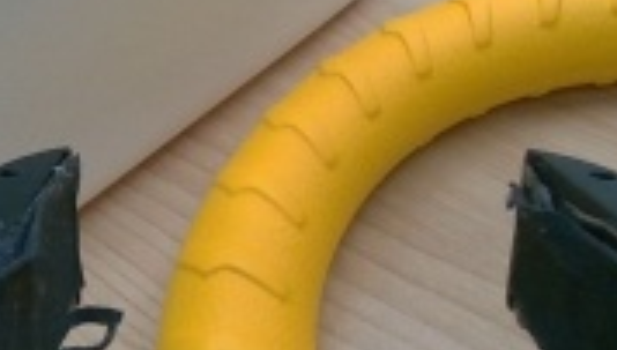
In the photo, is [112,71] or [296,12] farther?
[296,12]

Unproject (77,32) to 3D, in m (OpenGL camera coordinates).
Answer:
(-0.068, 0.042, -0.214)

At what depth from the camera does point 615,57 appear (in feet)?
0.832

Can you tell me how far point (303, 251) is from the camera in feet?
0.659

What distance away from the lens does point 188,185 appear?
262 mm

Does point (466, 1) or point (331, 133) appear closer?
point (331, 133)

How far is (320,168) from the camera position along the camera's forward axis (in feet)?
0.700

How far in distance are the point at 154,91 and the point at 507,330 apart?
0.133 metres

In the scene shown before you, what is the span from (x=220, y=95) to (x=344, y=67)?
66 mm

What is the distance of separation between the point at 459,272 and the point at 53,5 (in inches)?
5.51

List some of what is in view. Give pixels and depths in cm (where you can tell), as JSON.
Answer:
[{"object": "bin", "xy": [19, 5], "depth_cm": 19.4}, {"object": "ring", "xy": [261, 265]}]

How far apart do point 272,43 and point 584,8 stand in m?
0.110

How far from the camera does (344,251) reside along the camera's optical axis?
0.238 metres

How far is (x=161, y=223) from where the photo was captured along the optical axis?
0.252m

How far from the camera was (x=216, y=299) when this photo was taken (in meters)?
0.181

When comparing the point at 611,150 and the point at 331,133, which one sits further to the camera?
the point at 611,150

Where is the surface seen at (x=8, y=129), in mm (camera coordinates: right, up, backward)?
(-88, 13, -212)

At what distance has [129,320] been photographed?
22.7cm
